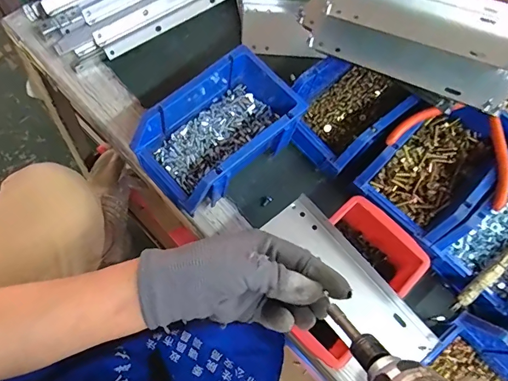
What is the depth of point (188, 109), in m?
0.394
